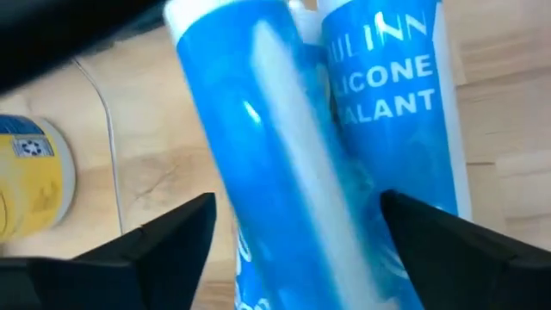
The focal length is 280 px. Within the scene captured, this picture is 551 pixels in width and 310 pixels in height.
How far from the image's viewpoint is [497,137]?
0.155 m

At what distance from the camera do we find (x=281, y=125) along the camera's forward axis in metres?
0.094

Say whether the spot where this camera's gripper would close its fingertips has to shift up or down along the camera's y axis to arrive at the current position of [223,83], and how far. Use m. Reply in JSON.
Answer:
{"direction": "up", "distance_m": 0.044}

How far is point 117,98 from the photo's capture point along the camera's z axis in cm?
23.6

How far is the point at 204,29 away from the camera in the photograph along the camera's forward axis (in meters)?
0.091

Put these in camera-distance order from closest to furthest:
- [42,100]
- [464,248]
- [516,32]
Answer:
[464,248] < [516,32] < [42,100]

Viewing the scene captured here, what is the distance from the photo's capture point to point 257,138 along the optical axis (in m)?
0.095

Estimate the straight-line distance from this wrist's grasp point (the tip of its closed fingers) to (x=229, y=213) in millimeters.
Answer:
115

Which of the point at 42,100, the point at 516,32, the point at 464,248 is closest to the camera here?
the point at 464,248

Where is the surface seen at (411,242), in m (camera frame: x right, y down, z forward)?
(0.043, 0.027, 0.088)

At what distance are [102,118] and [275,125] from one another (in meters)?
0.213

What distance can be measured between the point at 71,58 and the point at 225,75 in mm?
228

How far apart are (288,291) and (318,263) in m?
0.018

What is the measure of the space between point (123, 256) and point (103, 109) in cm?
22.4

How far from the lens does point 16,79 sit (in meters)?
0.258

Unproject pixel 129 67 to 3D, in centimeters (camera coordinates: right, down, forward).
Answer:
(-12.2, -7.5, 23.0)

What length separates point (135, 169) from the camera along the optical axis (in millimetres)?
235

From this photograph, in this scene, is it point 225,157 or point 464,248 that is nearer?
point 464,248

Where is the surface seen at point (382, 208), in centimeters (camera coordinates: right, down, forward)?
(4.1, 2.0, 10.8)

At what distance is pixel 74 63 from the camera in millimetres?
244

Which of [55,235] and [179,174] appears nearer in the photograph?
[179,174]

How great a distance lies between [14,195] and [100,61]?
0.403ft

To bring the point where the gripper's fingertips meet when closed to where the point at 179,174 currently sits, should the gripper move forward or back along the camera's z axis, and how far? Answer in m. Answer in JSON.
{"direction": "forward", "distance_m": 0.113}

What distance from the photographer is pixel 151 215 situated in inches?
9.18

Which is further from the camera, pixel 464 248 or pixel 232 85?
pixel 232 85

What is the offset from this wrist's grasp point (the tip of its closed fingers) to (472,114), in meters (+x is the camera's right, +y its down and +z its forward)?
(0.102, -0.044, 0.049)

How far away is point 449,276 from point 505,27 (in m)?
0.152
